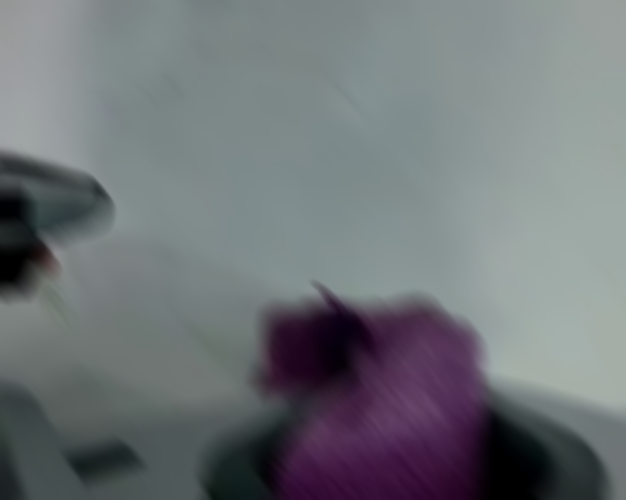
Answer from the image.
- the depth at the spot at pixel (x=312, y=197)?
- 0.292 m.
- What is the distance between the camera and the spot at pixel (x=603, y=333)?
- 0.273 m.
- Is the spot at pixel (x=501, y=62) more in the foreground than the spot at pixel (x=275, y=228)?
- Yes.
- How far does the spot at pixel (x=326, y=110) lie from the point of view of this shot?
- 0.254 m.
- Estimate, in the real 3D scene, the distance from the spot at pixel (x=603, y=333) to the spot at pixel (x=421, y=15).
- 0.531 m.
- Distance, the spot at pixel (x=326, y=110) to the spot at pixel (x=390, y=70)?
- 0.073 m.
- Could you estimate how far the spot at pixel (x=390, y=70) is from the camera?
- 0.225 m.
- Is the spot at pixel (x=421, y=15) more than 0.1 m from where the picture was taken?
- Yes.
